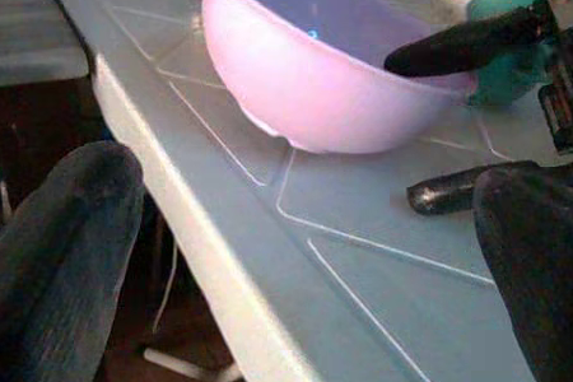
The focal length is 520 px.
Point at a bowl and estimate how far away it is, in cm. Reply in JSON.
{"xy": [307, 57], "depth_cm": 19.7}
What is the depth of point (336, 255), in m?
0.202
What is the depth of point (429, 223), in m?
0.224
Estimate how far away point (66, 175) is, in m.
0.081
